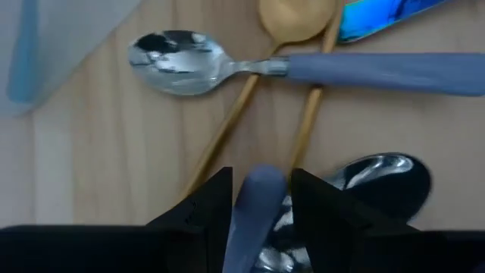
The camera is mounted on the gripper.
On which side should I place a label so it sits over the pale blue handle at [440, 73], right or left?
right
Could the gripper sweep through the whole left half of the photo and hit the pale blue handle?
no
